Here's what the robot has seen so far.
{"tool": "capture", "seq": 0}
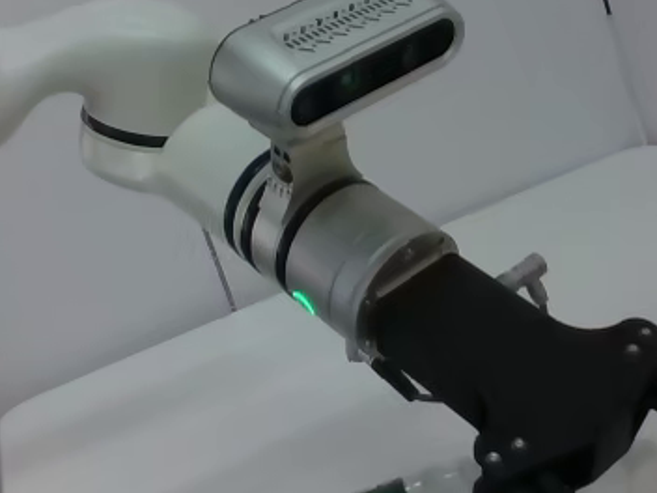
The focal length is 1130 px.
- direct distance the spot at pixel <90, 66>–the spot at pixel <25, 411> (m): 0.427
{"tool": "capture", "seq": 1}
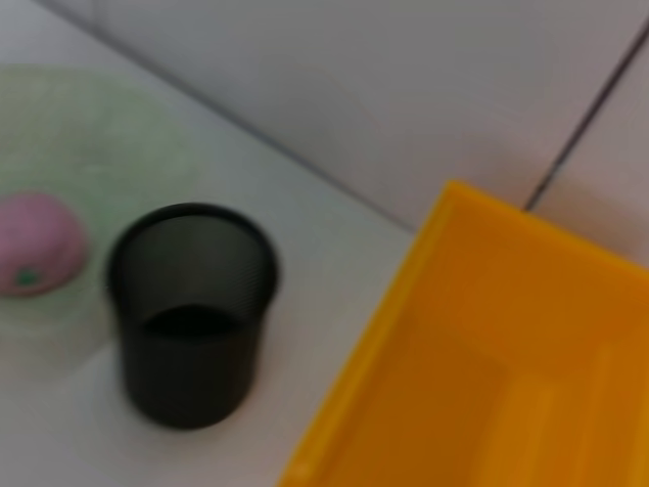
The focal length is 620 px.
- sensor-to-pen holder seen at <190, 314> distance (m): 0.393
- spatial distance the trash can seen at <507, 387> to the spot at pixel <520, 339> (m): 0.033
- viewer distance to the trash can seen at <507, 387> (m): 0.408
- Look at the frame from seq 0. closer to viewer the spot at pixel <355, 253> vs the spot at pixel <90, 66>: spot at pixel <355, 253>
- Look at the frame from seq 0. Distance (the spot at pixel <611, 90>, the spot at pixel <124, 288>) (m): 0.458
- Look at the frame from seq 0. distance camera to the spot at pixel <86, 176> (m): 0.892
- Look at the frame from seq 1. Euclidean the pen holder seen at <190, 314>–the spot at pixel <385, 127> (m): 0.183
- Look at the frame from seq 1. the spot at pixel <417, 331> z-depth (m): 0.422
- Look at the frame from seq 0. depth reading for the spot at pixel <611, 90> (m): 0.998
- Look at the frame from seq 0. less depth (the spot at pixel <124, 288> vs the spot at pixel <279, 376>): spot at pixel <279, 376>
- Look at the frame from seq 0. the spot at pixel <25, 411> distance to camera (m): 0.868
